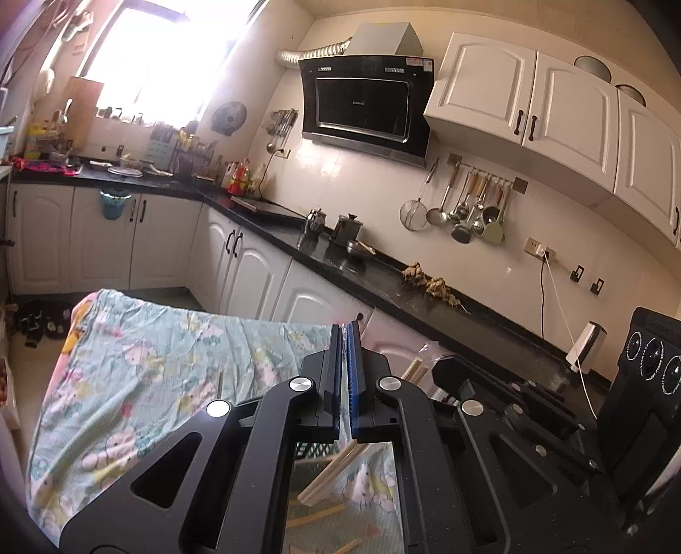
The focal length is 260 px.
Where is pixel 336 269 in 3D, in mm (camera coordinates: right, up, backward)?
(-11, 6, -910)

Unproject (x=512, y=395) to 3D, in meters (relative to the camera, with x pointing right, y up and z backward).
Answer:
(0.086, -0.062, -0.099)

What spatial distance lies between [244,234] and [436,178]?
100.3 cm

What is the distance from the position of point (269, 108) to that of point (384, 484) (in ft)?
8.10

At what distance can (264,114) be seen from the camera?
1909 millimetres

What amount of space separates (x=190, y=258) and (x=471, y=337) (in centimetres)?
159.3

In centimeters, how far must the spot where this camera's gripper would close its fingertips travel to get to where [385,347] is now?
73.4

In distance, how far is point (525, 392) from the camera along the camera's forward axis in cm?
10.9

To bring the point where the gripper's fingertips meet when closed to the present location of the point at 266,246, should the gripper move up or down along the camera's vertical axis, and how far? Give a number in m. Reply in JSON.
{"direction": "up", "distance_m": 0.141}

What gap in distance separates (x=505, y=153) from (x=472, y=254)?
514mm

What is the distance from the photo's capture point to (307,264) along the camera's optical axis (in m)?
0.96

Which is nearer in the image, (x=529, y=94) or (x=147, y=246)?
(x=529, y=94)

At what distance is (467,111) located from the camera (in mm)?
852

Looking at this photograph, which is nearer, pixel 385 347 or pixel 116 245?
pixel 385 347

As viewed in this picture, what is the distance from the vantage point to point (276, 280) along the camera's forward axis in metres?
1.07

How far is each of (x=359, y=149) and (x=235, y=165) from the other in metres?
0.94

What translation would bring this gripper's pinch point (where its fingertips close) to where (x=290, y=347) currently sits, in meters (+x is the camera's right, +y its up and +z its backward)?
(-0.129, -0.165, -0.532)

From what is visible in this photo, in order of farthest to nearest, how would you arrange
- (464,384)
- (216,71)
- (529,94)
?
(216,71) > (529,94) > (464,384)

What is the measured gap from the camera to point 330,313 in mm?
931

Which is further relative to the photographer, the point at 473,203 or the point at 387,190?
the point at 387,190

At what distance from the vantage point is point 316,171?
164.0 centimetres

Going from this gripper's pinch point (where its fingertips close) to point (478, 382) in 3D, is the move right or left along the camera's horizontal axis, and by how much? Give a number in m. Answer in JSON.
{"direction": "right", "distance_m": 0.068}

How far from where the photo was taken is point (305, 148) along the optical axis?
1693mm

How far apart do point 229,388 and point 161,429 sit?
173 mm

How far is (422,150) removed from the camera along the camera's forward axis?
116.6 cm

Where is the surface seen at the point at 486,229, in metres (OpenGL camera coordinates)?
(0.665, 0.190, -1.054)

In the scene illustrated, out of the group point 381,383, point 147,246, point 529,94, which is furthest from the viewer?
point 147,246
